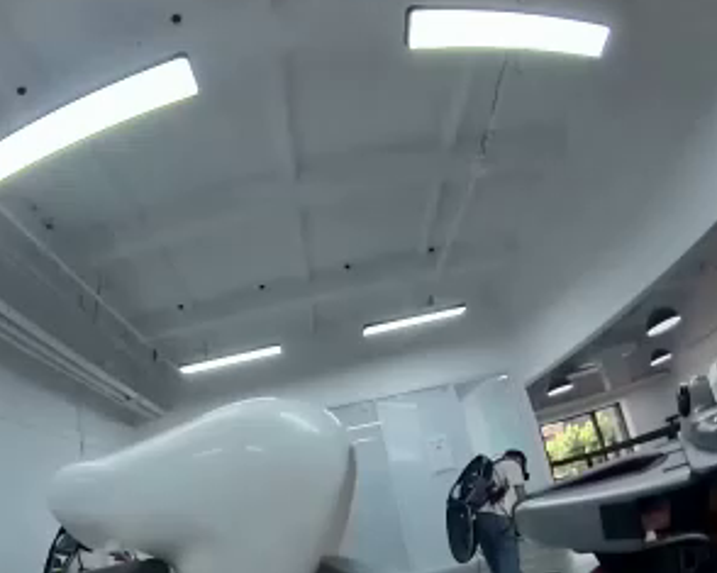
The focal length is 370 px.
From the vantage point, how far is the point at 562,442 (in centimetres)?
615.0

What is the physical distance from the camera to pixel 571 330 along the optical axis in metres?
4.652

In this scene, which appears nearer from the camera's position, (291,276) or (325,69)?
(325,69)

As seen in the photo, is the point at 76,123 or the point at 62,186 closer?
the point at 76,123

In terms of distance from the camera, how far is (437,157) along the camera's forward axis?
370.2 centimetres

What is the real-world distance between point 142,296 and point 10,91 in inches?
104.11

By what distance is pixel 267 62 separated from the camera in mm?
2467

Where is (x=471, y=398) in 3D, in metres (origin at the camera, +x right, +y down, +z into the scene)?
(1.596, 1.451, 5.049)

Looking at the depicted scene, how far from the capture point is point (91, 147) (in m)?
2.311

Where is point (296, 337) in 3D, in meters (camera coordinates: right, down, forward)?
(-0.878, 0.727, 5.317)

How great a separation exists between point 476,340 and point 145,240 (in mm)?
4581

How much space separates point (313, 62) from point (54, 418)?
12.702 feet

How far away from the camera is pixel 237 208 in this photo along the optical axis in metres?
3.182

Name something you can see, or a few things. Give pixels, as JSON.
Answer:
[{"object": "white dish", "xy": [220, 503]}]

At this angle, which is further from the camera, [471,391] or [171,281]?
[471,391]

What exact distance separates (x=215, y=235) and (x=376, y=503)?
12.024 feet

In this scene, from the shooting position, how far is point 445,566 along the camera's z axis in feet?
12.450

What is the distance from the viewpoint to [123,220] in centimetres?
295.8
